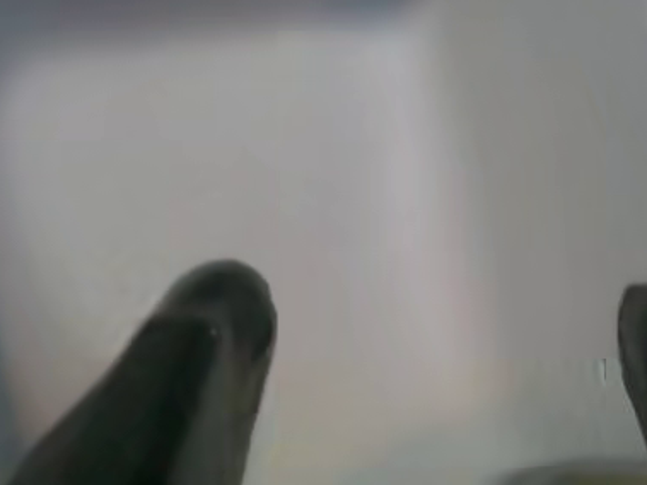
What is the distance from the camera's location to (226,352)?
79 mm

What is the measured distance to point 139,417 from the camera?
0.066 metres

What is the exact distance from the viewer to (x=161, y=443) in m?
0.065

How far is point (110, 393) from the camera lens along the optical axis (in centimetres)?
6.9

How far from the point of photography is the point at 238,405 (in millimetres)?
83

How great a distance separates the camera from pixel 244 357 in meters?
0.085

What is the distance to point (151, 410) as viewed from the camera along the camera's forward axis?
0.067 metres

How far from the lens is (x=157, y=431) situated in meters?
0.065
